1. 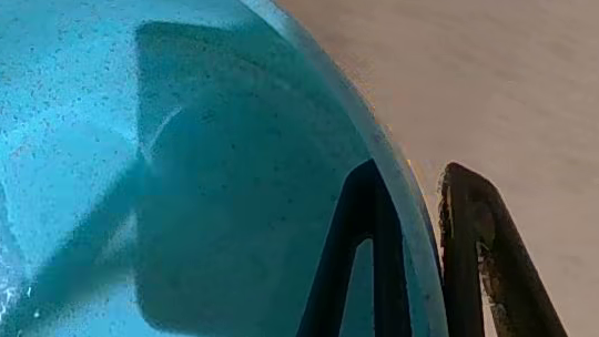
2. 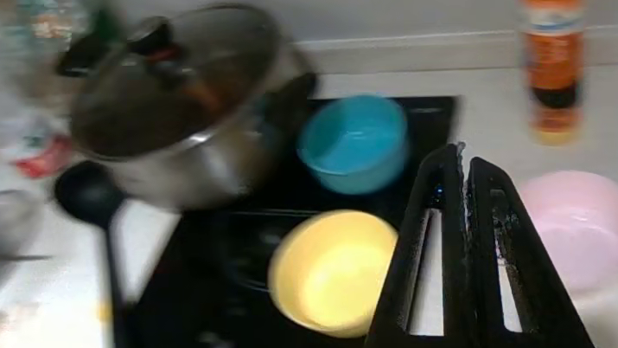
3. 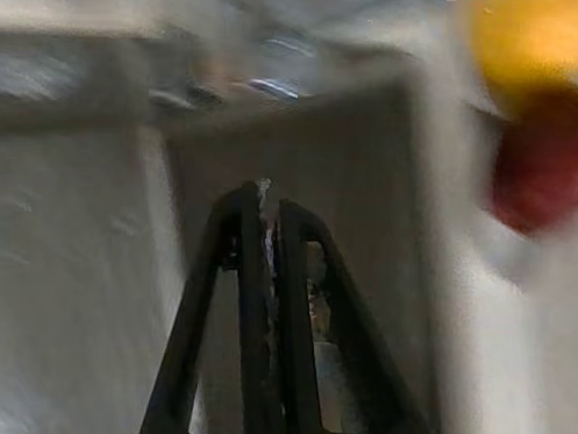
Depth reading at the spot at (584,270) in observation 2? 485 mm
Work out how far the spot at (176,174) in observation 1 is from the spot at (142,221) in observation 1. 16 mm
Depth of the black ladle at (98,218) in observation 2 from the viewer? 713 mm
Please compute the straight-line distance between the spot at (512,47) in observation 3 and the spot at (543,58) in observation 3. 19 mm
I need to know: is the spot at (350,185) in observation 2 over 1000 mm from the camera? nope
